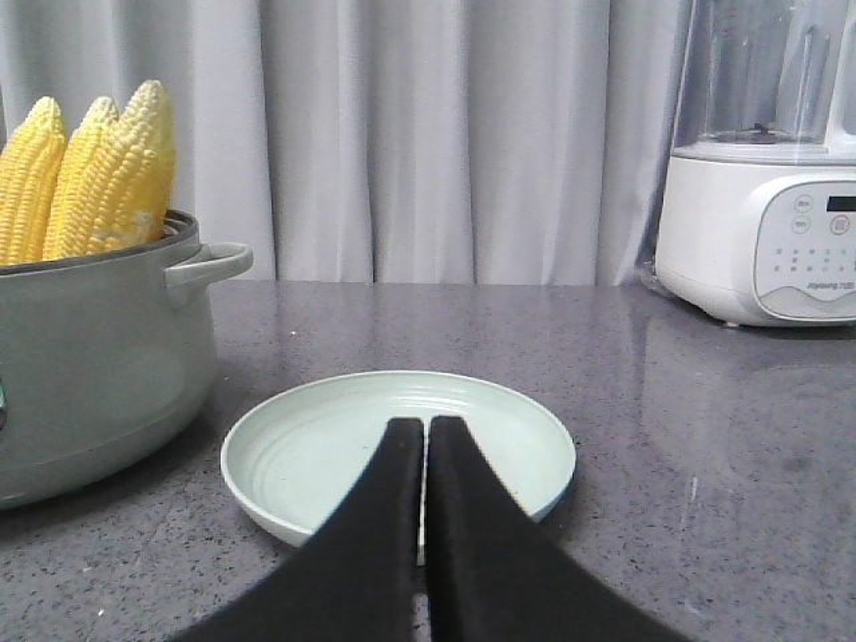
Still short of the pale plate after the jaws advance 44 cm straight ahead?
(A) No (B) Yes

A

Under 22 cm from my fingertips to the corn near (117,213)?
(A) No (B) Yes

A

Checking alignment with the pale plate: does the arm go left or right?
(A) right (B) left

B

